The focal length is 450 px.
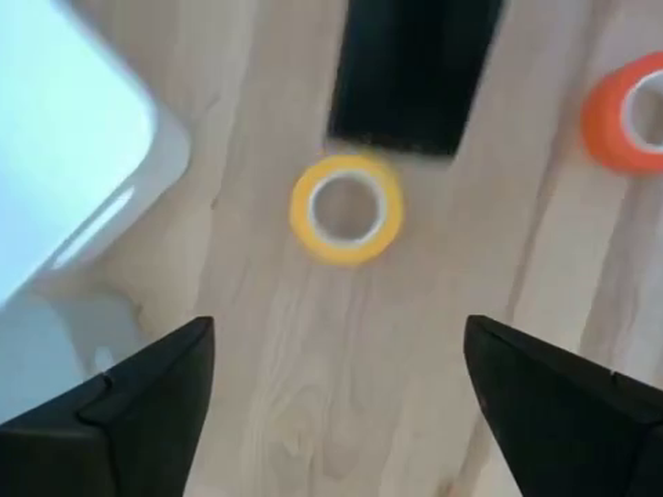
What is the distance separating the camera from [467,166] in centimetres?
26.9

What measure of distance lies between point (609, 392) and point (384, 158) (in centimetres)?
21.4

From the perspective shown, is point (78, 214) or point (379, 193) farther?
point (379, 193)

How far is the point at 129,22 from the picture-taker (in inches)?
10.45

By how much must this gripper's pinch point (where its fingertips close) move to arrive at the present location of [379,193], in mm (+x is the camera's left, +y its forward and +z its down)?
(-24, 137, -50)

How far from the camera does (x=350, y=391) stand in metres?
0.28

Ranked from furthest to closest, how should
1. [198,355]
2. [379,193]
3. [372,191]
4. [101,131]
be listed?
1. [372,191]
2. [379,193]
3. [101,131]
4. [198,355]

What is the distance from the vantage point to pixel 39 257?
19.8cm

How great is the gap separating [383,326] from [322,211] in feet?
0.26

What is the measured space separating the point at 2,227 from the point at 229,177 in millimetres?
123

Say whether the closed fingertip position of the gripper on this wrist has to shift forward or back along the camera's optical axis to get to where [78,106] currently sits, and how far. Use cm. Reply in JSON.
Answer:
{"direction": "forward", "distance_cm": 8.0}

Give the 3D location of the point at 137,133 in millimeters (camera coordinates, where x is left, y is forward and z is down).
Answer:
(85, 191, -51)

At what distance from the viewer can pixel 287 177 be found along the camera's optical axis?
0.27m

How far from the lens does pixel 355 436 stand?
0.28 m

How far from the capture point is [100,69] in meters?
0.19

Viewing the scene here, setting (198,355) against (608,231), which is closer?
(198,355)

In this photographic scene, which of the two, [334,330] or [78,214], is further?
[334,330]

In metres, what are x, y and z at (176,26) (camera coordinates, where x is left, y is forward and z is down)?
(0.095, 0.265, -0.135)

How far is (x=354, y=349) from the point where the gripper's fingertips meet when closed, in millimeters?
175

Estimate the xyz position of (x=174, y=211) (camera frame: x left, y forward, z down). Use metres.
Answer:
(0.099, 0.274, -0.023)

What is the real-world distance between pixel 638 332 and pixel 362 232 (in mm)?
172

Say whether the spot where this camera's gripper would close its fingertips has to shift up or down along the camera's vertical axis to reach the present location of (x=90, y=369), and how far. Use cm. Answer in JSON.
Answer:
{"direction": "down", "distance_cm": 4.0}

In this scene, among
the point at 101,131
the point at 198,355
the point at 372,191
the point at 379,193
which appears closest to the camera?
the point at 198,355

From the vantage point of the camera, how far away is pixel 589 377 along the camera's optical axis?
0.07 meters

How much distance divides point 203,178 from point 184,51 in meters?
0.08

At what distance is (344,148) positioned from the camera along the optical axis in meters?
0.27

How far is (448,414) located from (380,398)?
0.04m
